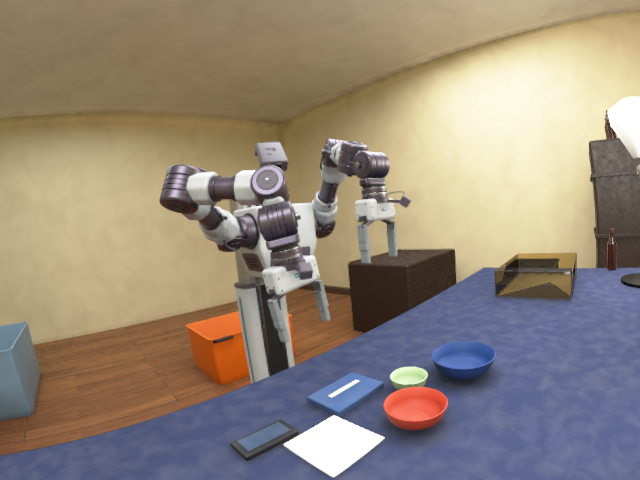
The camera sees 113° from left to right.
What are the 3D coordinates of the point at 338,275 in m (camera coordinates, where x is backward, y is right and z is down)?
(-5.056, 0.290, 0.557)

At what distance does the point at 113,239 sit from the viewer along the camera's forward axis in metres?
3.765

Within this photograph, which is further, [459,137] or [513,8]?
[459,137]

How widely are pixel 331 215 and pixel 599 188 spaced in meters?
1.987

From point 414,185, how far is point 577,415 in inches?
145.33

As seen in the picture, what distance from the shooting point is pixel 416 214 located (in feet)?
12.841

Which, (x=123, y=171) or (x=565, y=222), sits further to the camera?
(x=123, y=171)

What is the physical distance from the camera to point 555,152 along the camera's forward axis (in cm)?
256.6

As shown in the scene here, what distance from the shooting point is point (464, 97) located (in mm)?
3205

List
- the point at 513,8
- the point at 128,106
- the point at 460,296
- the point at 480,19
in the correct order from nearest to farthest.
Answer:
the point at 460,296 → the point at 513,8 → the point at 480,19 → the point at 128,106

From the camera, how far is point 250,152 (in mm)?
5285

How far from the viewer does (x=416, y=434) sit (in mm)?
489

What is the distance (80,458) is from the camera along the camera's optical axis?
0.397 meters

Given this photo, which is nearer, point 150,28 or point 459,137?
point 150,28

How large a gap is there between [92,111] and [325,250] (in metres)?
4.141

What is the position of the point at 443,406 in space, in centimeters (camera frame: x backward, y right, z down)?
(-51.6, 22.9, 30.9)

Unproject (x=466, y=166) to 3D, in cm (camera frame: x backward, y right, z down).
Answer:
(-333.9, 165.3, -82.9)

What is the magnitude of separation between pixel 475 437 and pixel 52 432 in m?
2.366

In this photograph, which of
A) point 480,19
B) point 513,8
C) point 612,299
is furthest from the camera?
point 480,19

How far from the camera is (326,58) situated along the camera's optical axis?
130.40 inches

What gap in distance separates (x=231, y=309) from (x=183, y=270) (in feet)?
3.003

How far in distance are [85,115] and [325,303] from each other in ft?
15.159

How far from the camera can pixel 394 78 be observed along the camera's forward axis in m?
3.842
